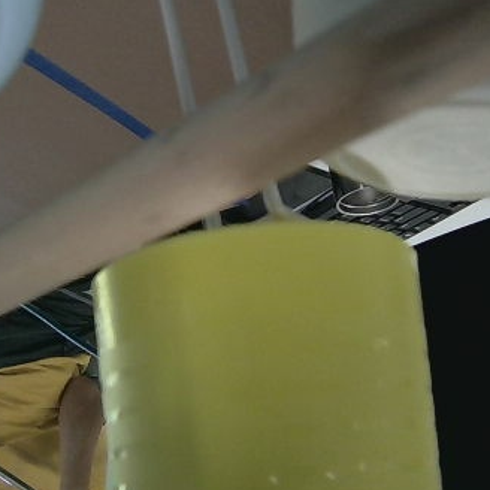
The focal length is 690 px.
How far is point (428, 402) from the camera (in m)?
0.14
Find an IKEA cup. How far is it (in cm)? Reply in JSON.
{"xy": [265, 372], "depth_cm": 12.1}
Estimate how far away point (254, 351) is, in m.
0.12
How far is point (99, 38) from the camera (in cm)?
31.8
